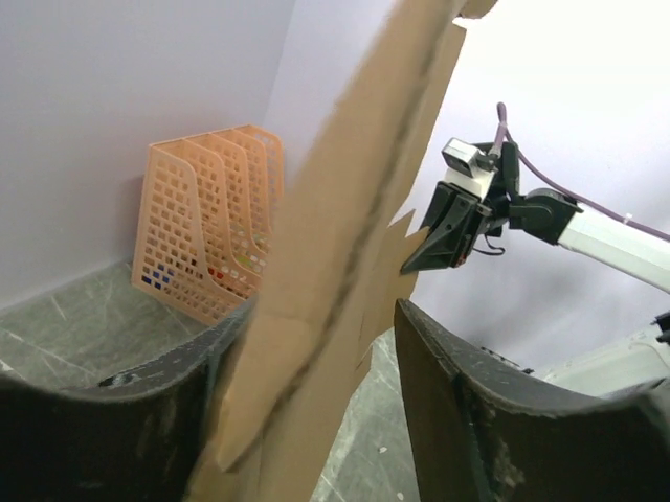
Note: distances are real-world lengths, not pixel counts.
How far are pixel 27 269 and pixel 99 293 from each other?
11.3 centimetres

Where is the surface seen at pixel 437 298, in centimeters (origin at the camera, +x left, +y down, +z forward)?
(-24.4, 10.6, 97.1)

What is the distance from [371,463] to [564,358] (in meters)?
0.555

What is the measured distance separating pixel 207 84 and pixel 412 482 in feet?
2.541

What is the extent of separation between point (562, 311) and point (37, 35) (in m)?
1.007

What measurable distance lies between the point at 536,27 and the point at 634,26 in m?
0.152

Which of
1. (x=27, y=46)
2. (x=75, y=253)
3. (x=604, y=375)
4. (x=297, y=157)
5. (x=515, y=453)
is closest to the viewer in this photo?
(x=515, y=453)

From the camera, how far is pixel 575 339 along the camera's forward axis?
88.4 centimetres

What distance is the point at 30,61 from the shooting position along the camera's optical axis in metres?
0.492

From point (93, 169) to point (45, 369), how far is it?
0.309 meters

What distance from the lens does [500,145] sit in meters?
0.526

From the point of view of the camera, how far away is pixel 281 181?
0.936m

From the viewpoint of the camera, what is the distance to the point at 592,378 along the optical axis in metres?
0.567

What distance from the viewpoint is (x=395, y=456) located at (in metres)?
0.630

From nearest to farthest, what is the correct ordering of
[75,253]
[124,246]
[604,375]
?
[604,375], [75,253], [124,246]

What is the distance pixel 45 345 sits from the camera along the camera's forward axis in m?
0.588

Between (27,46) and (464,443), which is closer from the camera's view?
(464,443)

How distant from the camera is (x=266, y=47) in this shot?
34.40 inches

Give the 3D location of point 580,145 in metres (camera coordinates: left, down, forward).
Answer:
(-0.467, -0.205, 0.768)

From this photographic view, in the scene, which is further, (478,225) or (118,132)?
(118,132)

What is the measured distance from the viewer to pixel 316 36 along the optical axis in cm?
88.5

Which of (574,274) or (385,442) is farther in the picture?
(574,274)

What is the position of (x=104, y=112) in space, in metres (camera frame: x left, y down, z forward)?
(0.348, -0.214, 0.614)
